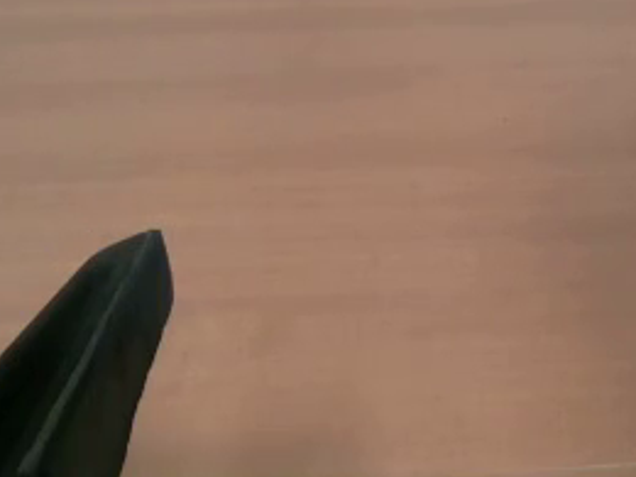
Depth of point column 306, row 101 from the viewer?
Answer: Depth: 23.5 in.
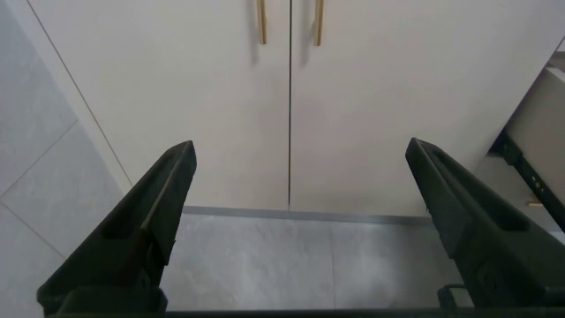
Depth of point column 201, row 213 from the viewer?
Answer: Depth: 34.9 in.
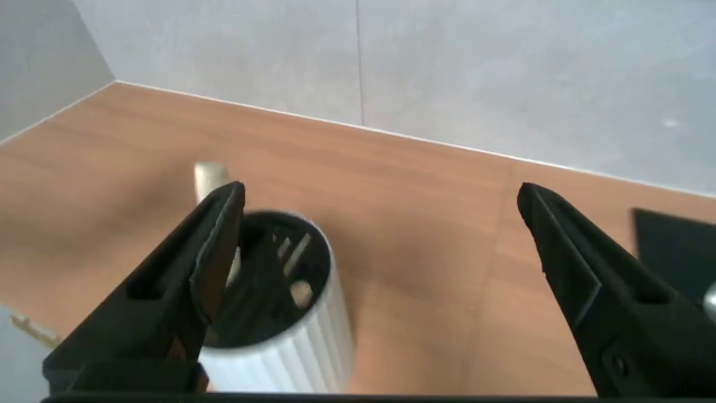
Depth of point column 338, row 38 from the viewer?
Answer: Depth: 25.6 in.
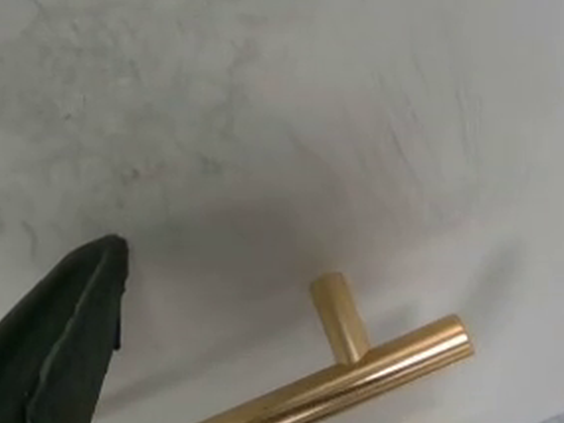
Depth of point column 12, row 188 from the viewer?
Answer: Depth: 4.8 in.
